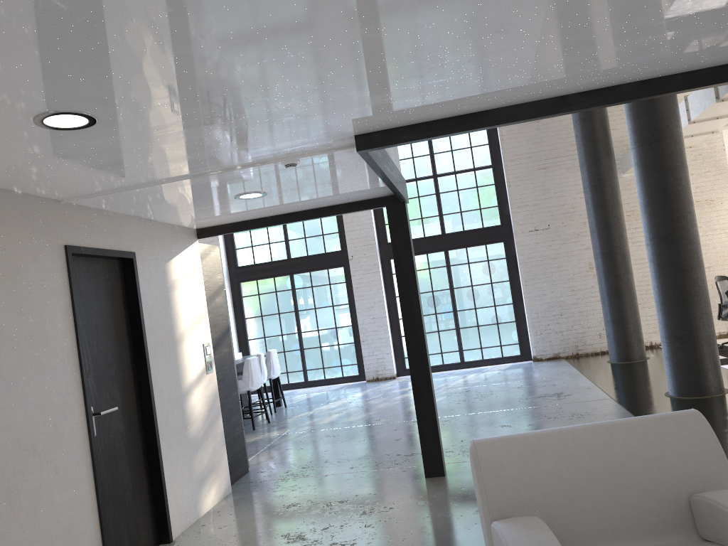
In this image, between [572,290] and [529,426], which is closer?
[529,426]

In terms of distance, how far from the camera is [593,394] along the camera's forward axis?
7.38m

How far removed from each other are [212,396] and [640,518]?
3704 millimetres

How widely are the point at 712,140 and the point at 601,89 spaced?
912 centimetres

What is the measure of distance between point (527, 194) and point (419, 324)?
689cm

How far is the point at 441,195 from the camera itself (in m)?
11.7

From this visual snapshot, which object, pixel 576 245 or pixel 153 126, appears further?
pixel 576 245

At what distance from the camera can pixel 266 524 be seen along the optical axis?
442 centimetres

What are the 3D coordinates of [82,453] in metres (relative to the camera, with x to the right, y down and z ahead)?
(-1.59, 0.97, 3.57)

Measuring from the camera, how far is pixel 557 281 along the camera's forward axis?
36.3ft

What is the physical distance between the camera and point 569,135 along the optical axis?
36.2ft

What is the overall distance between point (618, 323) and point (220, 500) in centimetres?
677

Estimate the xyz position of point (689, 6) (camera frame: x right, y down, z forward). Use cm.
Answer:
(112, -95, 217)

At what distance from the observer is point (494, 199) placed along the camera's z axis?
11.6 metres

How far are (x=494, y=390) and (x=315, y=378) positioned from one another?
443cm

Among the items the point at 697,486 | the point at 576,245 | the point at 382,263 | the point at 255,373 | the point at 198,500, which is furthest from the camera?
the point at 382,263

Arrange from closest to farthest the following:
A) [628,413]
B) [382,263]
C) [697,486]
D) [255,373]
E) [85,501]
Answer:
1. [697,486]
2. [85,501]
3. [628,413]
4. [255,373]
5. [382,263]

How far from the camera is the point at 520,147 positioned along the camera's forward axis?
11185 mm

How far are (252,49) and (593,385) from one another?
7.10 m

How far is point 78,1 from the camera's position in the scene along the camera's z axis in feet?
5.21

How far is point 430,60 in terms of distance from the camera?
7.61ft

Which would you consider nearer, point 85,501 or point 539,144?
point 85,501

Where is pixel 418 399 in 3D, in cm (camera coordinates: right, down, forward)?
(43, 92, 500)
